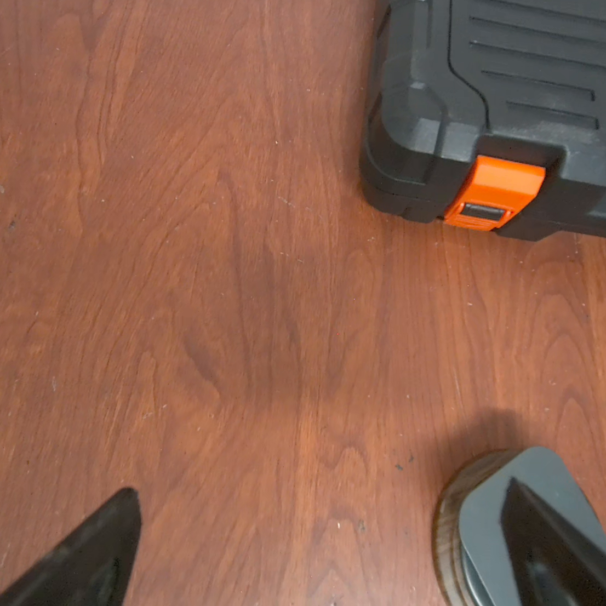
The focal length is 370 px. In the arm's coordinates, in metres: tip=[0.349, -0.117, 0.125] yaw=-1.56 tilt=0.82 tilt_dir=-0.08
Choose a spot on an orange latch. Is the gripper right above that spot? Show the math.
Orange latch: at (502, 185)
Spot straight below the gripper: (305, 461)
Offset right in the image ≈ 0.100 m
Offset up in the image ≈ 0.128 m
Image right, in the arm's axes = (cos(yaw), sin(yaw)) = (cos(-1.56), sin(-1.56)) = (0.011, -1.000)
Image up, in the arm's axes = (-sin(yaw), cos(yaw)) = (1.000, 0.011)
Move = offset right · image right + offset up · image up = 0.100 · (0.011, -1.000) + 0.128 · (1.000, 0.011) = (0.129, -0.099) m
Target = tip + move = (0.349, -0.117) + (0.129, -0.099) = (0.478, -0.216) m
Distance to move = √(0.129² + (-0.099)²) = 0.163 m
Lined up (within 0.02 m)? 0.163 ≥ 0.02, so no
